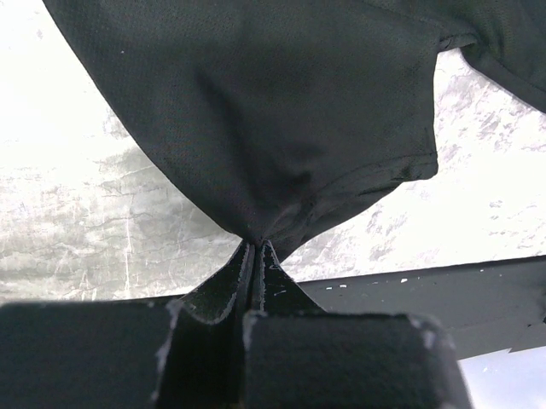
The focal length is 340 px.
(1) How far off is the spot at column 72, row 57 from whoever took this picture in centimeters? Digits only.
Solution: 12.7
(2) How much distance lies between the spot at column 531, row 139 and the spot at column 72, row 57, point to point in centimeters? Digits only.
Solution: 26.6
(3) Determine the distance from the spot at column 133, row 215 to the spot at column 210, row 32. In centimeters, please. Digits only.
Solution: 9.2
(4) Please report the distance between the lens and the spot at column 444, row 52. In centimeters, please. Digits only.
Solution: 17.1
